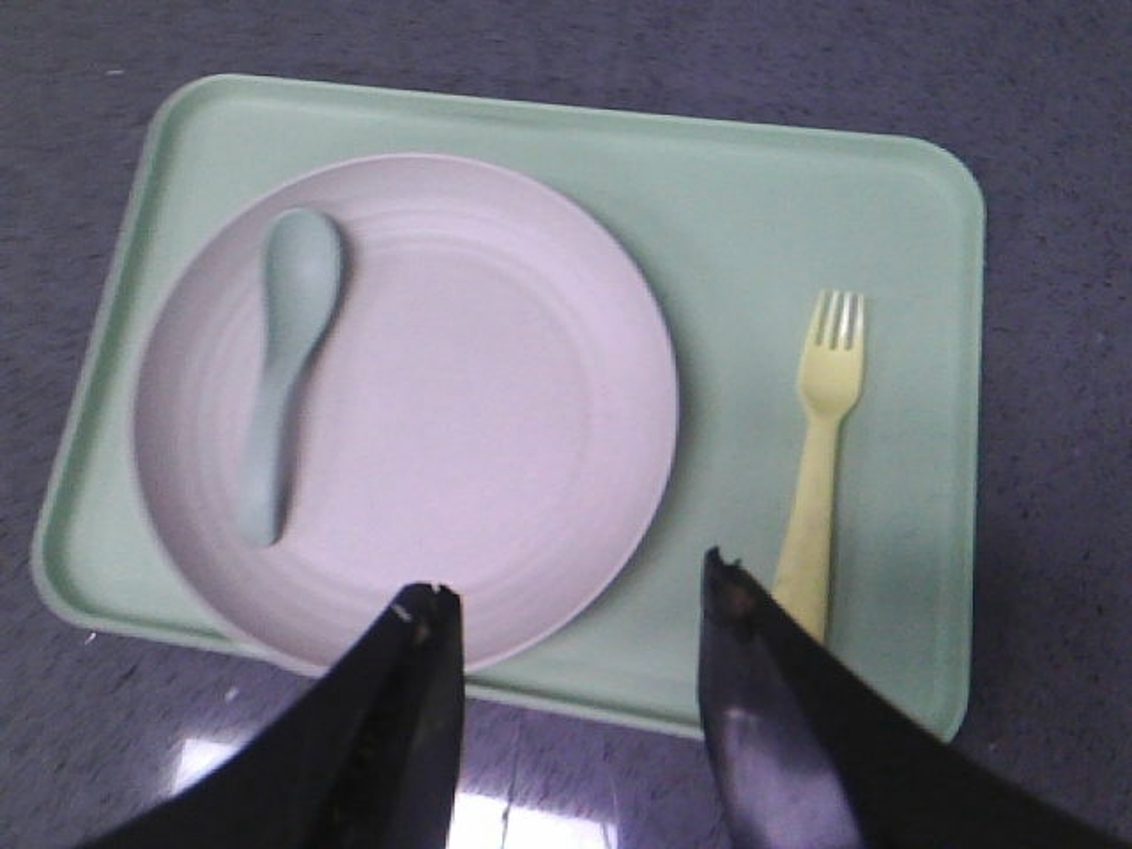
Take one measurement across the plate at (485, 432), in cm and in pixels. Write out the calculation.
Physical size ≈ 22.4 cm
Opposite edges: (133, 418), (677, 406)
Apparent size = √((677 − 133)² + (418 − 406)²) = 544 px
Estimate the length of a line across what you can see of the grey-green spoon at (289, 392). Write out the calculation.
Physical size ≈ 14.5 cm
Opposite edges: (273, 542), (309, 209)
Apparent size = √((309 − 273)² + (542 − 209)²) = 335 px
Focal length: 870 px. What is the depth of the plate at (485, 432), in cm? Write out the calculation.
Distance = focal length × physical size / apparent size = 870 × 22.4 / 544 = 35.8 cm
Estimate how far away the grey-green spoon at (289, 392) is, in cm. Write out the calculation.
Distance = focal length × physical size / apparent size = 870 × 14.5 / 335 = 37.7 cm
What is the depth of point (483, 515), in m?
0.36
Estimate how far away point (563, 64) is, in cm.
42.4
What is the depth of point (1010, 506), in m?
0.35
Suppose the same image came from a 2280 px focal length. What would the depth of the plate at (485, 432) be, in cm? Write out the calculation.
Distance = focal length × physical size / apparent size = 2280 × 22.4 / 544 = 93.9 cm
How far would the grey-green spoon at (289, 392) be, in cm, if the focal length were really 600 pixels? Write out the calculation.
Distance = focal length × physical size / apparent size = 600 × 14.5 / 335 = 26.0 cm
